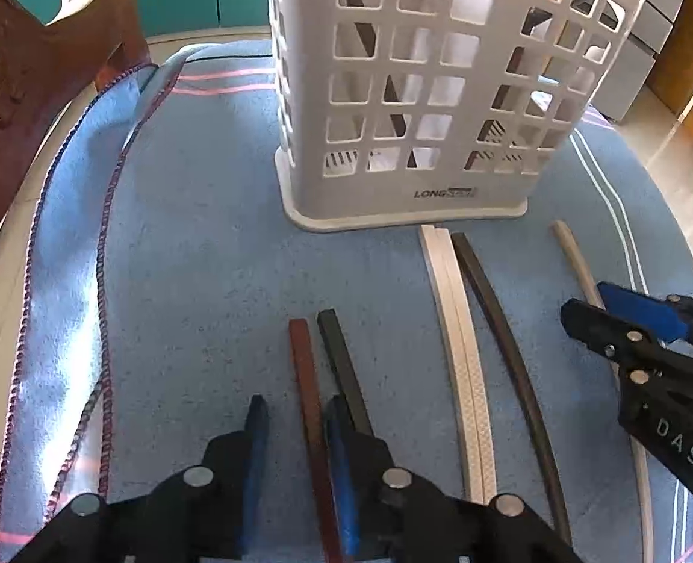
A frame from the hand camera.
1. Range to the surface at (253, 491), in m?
0.077 meters.
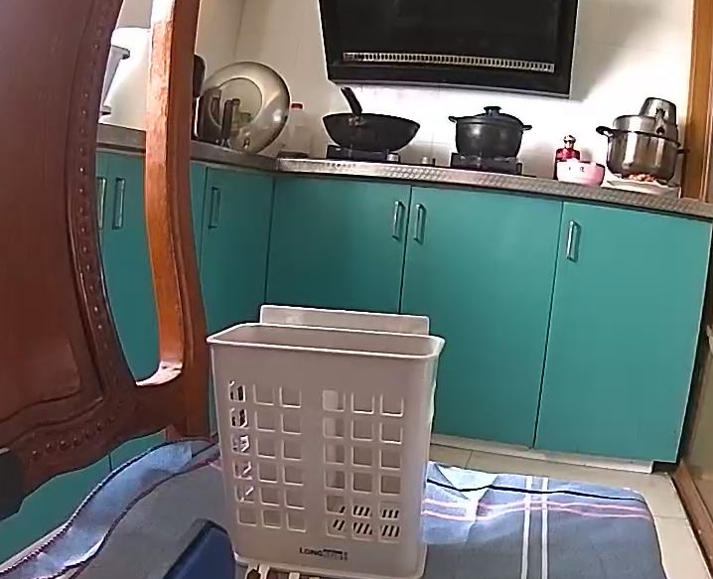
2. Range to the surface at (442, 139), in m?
1.972 meters.
